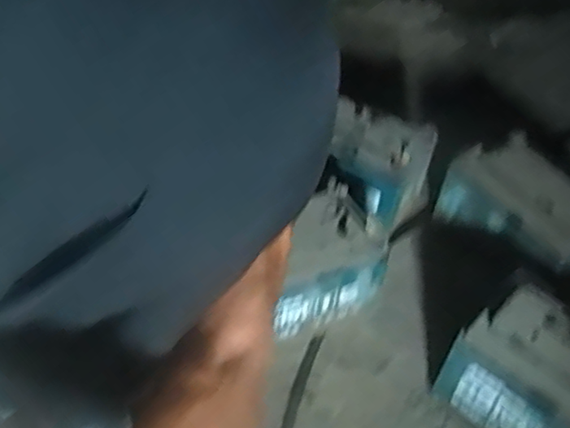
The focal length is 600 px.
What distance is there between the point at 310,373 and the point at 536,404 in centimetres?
17.9

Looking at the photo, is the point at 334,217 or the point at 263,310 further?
the point at 334,217

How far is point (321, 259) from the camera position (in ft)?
1.621

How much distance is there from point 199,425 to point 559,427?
0.307 meters

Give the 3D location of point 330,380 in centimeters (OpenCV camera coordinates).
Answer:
(3.9, 14.4, 52.7)

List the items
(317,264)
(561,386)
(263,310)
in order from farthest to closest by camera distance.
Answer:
(317,264) > (561,386) > (263,310)

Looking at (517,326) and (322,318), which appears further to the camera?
(322,318)

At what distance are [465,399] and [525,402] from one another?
50 millimetres

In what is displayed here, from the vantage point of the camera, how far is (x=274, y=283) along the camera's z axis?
11.94 inches

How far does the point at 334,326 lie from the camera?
0.556 meters

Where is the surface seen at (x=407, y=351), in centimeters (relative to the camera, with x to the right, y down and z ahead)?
(11.3, 12.6, 56.5)

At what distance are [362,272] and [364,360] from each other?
0.085 meters

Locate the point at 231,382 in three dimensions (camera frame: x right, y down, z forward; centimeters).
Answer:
(-2.4, 7.3, 26.5)

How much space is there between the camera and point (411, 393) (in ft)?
1.743

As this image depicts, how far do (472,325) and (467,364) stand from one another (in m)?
0.031

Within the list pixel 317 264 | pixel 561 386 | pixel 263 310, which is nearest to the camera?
pixel 263 310

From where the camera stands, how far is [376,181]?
620 mm

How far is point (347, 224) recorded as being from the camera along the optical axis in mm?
523

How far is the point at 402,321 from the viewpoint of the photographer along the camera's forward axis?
1.942 feet

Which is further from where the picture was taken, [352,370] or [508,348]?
[352,370]

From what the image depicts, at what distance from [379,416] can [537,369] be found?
0.133m

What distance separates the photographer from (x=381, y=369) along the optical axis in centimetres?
54.6

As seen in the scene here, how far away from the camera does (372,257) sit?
0.517 meters
